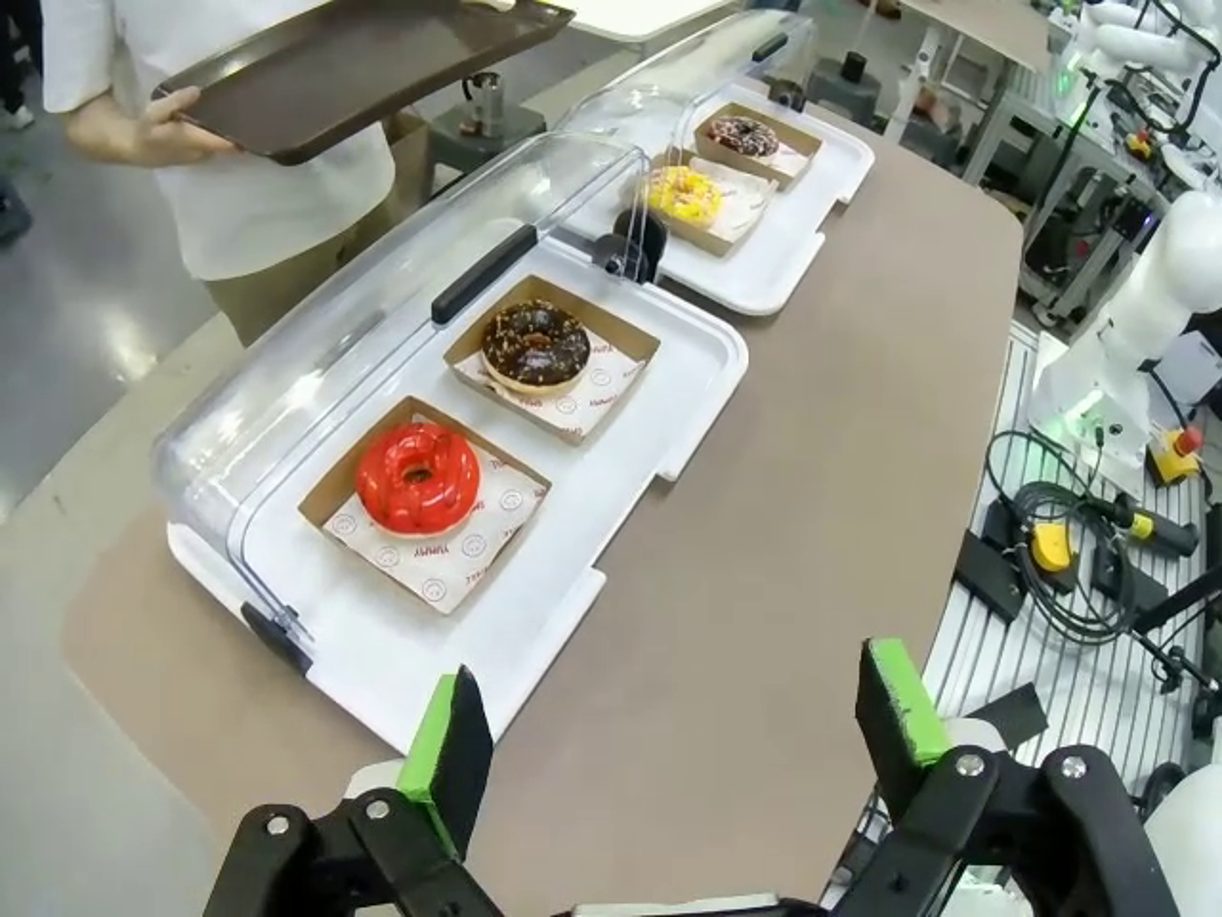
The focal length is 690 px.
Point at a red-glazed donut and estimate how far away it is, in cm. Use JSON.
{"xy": [417, 476], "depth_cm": 49.9}
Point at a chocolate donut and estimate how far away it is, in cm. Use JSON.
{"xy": [537, 348], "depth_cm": 57.5}
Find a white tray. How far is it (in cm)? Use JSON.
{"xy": [379, 650], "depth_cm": 45.2}
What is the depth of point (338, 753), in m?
0.42
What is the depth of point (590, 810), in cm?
42.0
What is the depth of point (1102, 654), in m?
0.68
